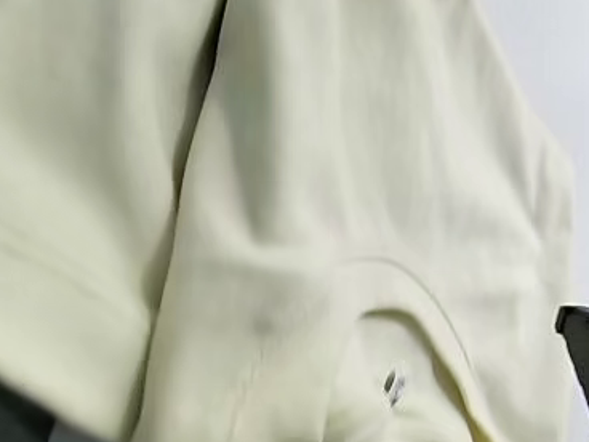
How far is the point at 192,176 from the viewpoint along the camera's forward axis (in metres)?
0.095

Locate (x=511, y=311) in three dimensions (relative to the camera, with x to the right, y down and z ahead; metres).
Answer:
(0.099, 0.041, 0.213)

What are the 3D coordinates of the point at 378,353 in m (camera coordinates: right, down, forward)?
(0.026, 0.040, 0.143)

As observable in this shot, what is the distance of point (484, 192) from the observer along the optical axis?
0.202 meters

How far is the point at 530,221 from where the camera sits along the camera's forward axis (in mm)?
242

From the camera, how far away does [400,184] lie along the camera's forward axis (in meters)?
0.164

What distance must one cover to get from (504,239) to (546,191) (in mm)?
72

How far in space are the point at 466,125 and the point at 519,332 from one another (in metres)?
0.098

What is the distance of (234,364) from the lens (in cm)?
8.8

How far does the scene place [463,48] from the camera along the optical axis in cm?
21.2

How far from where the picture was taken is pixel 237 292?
0.091 metres

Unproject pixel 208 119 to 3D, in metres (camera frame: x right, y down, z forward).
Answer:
(-0.017, -0.020, 0.102)

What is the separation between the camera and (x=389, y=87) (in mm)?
165

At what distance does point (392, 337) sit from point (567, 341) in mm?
66

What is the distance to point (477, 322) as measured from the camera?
7.57 inches

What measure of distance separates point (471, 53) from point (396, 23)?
2.61 inches
